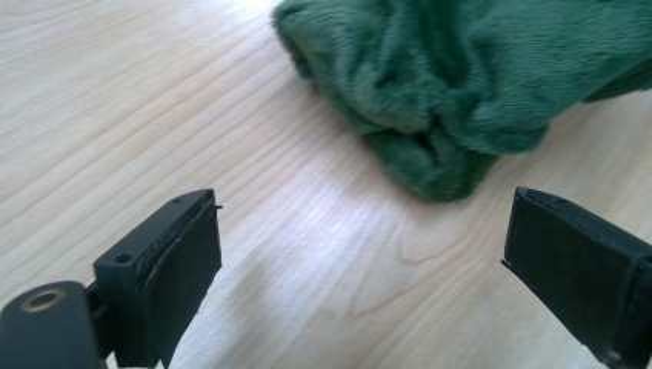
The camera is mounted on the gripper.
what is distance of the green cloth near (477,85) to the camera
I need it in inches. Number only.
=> 4.6
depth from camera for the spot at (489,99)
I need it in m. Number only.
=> 0.113
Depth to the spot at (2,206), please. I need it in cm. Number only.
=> 13.3
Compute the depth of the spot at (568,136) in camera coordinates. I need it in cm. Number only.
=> 15.5
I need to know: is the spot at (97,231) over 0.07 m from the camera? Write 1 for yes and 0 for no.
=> 1
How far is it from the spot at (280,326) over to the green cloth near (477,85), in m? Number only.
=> 0.110
